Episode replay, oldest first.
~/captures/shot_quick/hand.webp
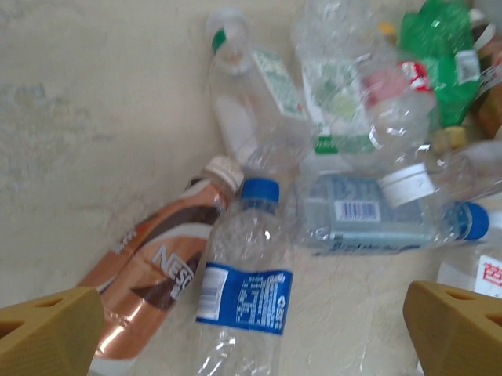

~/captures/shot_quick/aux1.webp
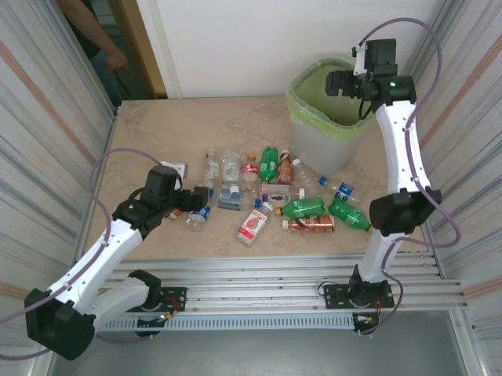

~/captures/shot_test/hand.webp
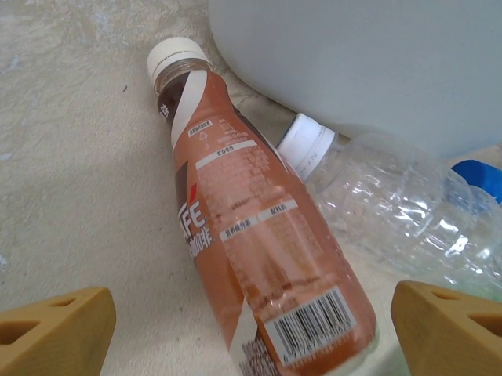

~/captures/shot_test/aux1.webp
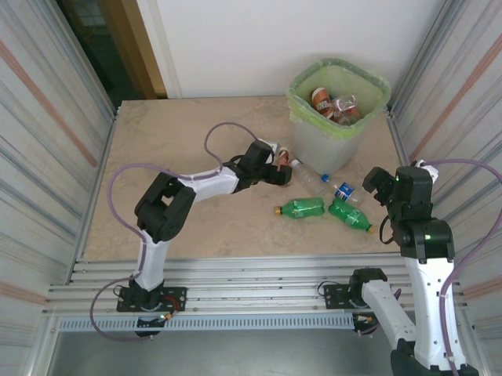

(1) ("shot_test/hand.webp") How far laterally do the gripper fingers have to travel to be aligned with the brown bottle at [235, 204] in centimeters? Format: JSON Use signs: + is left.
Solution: {"left_cm": 0.6}
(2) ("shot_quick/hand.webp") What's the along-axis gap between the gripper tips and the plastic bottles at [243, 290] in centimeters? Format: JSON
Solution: {"estimate_cm": 8.4}
